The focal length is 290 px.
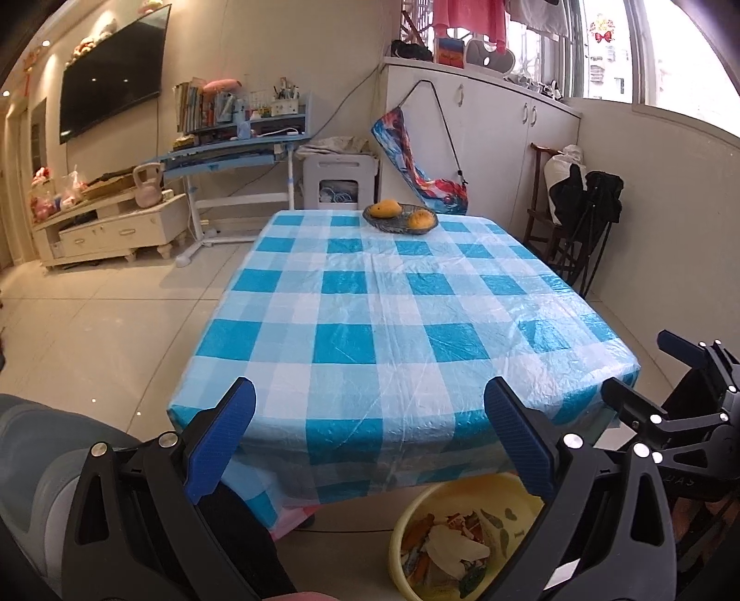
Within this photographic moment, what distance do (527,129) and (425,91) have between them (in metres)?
0.61

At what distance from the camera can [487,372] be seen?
0.23m

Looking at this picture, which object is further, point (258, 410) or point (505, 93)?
point (505, 93)

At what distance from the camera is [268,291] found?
32.6cm

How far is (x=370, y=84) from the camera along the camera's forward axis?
48.66 inches

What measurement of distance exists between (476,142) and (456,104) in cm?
23.0

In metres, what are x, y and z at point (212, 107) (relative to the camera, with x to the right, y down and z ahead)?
(-0.847, -1.047, 1.113)

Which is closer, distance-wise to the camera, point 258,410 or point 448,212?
point 258,410

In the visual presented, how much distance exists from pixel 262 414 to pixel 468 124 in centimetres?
151.8

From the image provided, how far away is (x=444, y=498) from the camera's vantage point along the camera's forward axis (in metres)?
0.32

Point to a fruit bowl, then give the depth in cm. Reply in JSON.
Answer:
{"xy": [400, 217], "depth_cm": 55.0}

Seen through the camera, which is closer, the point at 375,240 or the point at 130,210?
the point at 375,240

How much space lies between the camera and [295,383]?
0.22 metres

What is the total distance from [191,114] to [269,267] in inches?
55.72

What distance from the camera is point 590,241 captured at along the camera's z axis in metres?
1.01

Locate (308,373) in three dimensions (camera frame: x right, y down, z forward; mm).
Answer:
(-49, 60, 226)

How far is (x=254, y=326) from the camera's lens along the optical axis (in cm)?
27.2

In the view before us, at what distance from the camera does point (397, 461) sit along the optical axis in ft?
0.68
